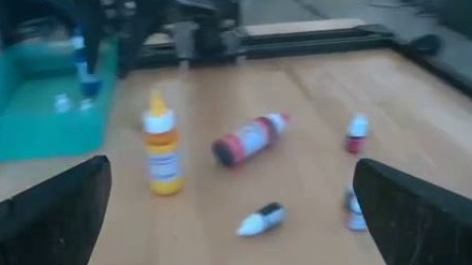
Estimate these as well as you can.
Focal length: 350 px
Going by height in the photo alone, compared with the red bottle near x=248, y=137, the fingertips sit lower.
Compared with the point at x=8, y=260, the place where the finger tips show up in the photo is higher.
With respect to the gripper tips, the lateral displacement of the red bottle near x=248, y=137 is 1.7 inches to the right.
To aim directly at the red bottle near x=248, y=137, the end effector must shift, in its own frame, down.
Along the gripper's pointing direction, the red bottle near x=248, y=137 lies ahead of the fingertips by 11.2 inches.
